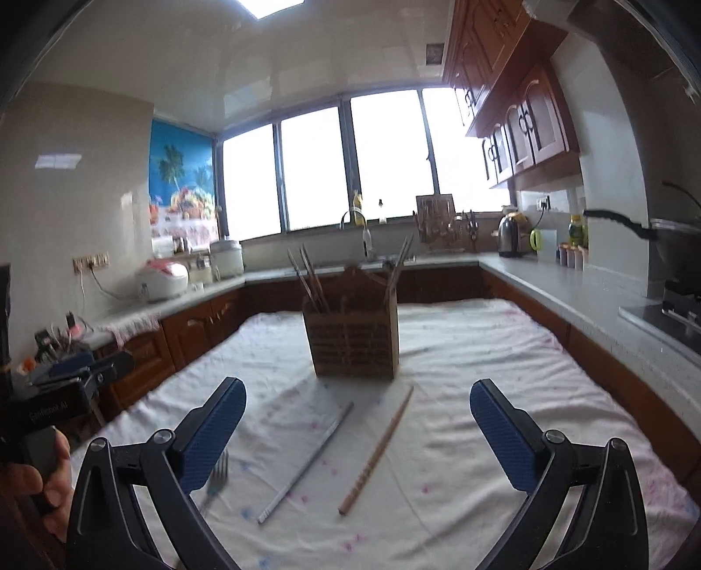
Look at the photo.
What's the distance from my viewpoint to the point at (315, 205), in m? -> I'd say 2.195 m.
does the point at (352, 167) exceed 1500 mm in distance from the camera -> yes
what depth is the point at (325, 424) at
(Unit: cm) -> Somewhere near 33.0 cm.
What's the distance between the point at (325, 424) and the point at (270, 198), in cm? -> Around 232.0 cm.
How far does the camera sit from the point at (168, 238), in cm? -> Close to 160.6 cm.
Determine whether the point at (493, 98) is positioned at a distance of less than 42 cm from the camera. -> no
